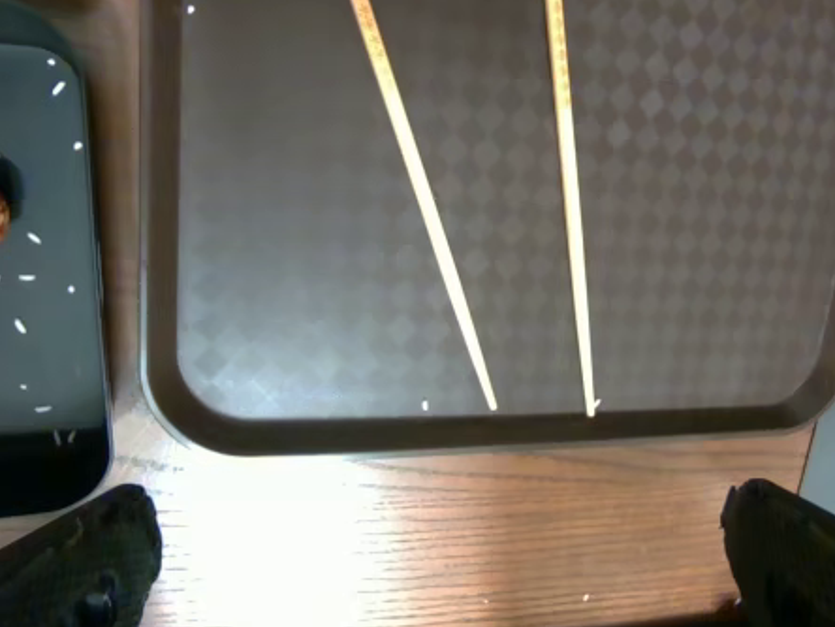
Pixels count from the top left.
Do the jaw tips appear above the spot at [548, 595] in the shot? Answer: Yes.
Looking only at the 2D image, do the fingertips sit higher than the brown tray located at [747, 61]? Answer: No.
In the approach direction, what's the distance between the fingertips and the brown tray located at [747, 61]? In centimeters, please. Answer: Approximately 28 cm.
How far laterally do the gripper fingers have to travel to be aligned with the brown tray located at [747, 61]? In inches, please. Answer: 7 in right, more or less.
